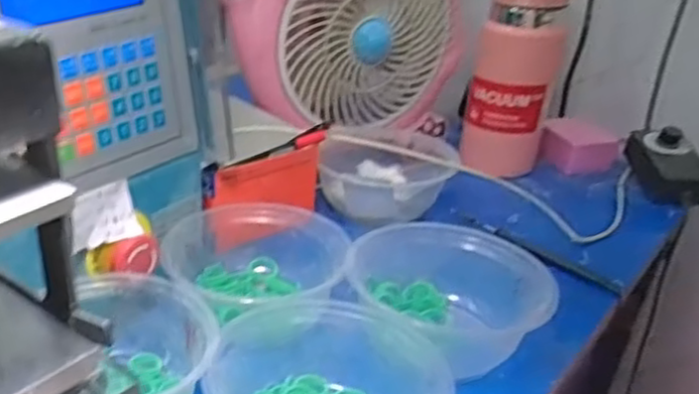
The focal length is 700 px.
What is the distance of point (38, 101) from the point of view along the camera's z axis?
0.668ft

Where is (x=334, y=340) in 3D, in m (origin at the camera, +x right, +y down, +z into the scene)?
(-0.010, 0.095, 0.460)

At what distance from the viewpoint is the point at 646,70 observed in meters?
0.809

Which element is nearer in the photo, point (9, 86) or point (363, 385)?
point (9, 86)

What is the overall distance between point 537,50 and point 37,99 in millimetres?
635

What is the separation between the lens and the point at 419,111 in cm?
79.6

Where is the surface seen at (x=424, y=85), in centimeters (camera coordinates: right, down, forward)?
(7.4, -11.3, 77.1)

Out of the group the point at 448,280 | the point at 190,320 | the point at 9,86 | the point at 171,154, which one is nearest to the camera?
the point at 9,86

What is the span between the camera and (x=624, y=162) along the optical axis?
808 millimetres

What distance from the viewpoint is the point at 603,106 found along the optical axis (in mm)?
865

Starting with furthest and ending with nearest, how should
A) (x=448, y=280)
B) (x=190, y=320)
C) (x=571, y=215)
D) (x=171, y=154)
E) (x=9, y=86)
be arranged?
(x=571, y=215) > (x=448, y=280) > (x=171, y=154) > (x=190, y=320) > (x=9, y=86)

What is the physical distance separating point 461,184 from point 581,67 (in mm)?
233

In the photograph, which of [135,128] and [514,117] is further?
[514,117]

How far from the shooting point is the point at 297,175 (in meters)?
0.643

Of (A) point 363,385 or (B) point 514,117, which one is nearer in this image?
(A) point 363,385

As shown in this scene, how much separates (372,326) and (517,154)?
0.424m

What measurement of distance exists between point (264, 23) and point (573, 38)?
13.59 inches

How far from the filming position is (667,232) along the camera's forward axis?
728mm

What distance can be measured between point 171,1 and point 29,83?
0.978 feet

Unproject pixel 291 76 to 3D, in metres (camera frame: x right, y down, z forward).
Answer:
(-0.058, -0.116, 0.703)

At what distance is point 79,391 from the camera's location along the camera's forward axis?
0.223 meters

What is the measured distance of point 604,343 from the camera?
89.6 cm

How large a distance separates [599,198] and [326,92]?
0.924 ft
